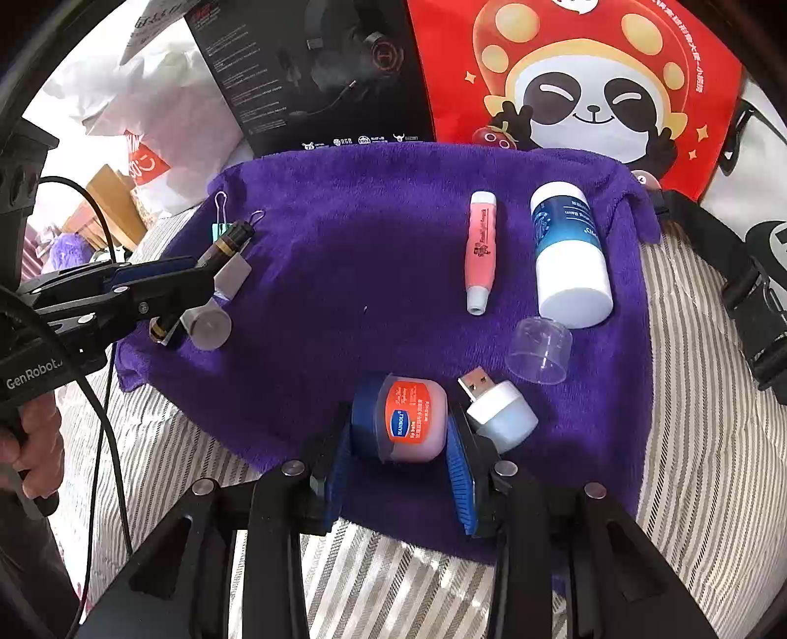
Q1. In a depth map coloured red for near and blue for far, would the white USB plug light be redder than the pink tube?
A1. Yes

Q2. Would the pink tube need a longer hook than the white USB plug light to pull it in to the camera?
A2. Yes

